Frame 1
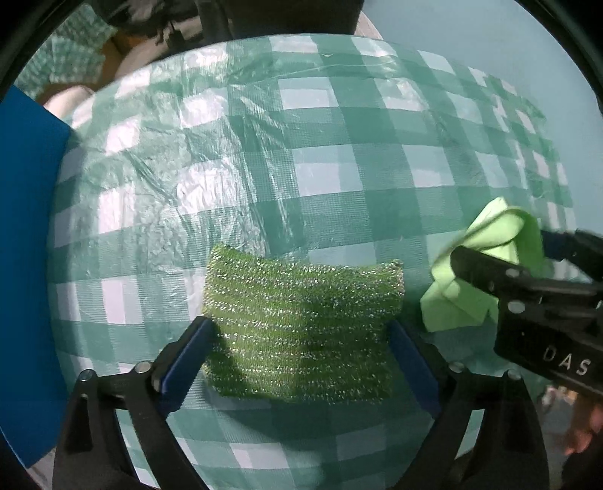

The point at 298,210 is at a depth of 111 millimetres.
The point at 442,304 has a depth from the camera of 106 millimetres.
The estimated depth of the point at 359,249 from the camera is 111 millimetres.
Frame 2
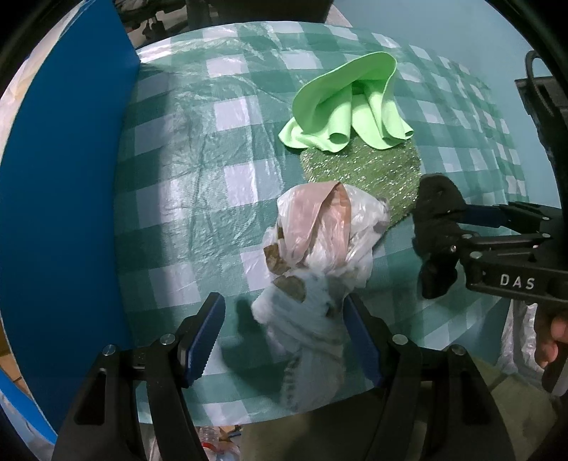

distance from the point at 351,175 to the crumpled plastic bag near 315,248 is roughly 61 millimetres
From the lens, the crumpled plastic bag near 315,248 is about 123 millimetres away.
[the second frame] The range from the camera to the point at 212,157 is 137 millimetres.
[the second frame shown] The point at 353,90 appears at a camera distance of 140 millimetres.
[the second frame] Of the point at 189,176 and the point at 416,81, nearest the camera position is the point at 189,176.
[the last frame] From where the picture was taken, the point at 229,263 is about 137 millimetres away.
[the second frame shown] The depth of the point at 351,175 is 142 millimetres.
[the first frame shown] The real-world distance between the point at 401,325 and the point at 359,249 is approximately 42 millimetres.
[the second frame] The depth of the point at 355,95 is 140 millimetres.
